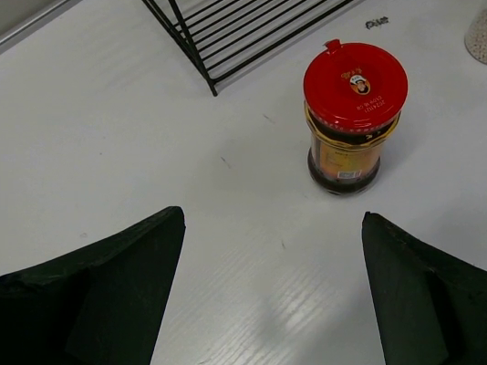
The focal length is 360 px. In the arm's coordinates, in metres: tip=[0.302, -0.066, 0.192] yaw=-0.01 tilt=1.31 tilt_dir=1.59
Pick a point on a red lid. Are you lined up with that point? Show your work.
Red lid: pixel (355, 84)
Where the gripper would land if it went straight down: (300, 283)
Error right in the picture ≈ 0.044 m
Error up in the picture ≈ 0.100 m
Picture right, in the arm's axes = (cos(yaw), sin(yaw)) = (cos(-0.01), sin(-0.01)) = (1.000, -0.010)
Picture up, in the arm's axes = (-sin(yaw), cos(yaw)) = (0.010, 1.000)
Move = error right × picture right + error up × picture up = 0.044 × (1.000, -0.010) + 0.100 × (0.010, 1.000) = (0.045, 0.100) m
Target = tip + move = (0.302, -0.066) + (0.045, 0.100) = (0.347, 0.034) m
Distance to move = √(0.045² + 0.100²) = 0.110 m
Lined up (within 0.02 m)? 0.110 ≥ 0.02, so no
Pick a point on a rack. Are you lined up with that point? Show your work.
Rack: pixel (233, 12)
Where the gripper would land if it went straight down: (300, 283)
Error right in the picture ≈ -0.079 m
Error up in the picture ≈ 0.320 m
Picture right, in the arm's axes = (cos(yaw), sin(yaw)) = (cos(-0.01), sin(-0.01)) = (1.000, -0.010)
Picture up, in the arm's axes = (-sin(yaw), cos(yaw)) = (0.010, 1.000)
Move = error right × picture right + error up × picture up = -0.079 × (1.000, -0.010) + 0.320 × (0.010, 1.000) = (-0.076, 0.321) m
Target = tip + move = (0.302, -0.066) + (-0.076, 0.321) = (0.226, 0.255) m
Distance to move = √((-0.076)² + 0.321²) = 0.330 m
Lined up (within 0.02 m)? 0.330 ≥ 0.02, so no
